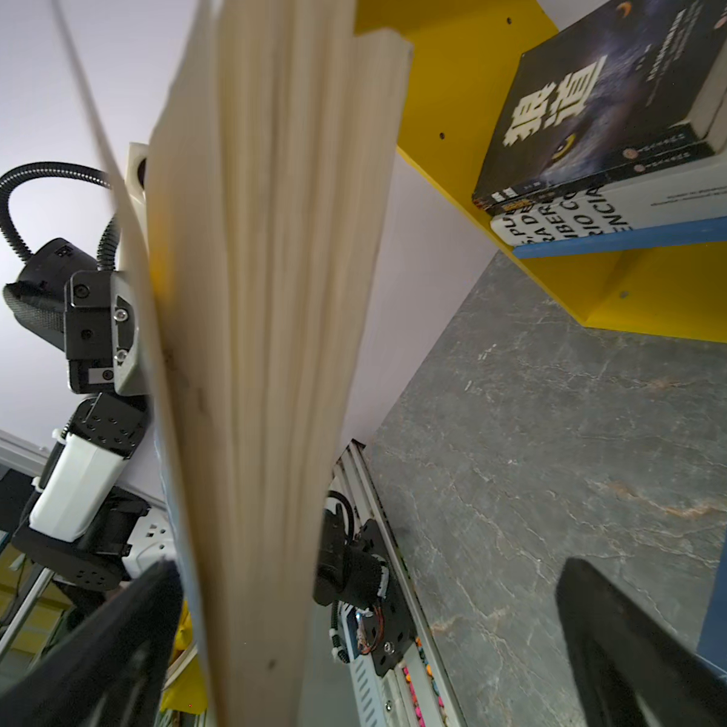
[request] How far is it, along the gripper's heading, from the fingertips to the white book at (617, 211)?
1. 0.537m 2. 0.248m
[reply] 2
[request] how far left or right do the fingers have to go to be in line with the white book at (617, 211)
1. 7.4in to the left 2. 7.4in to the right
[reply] 2
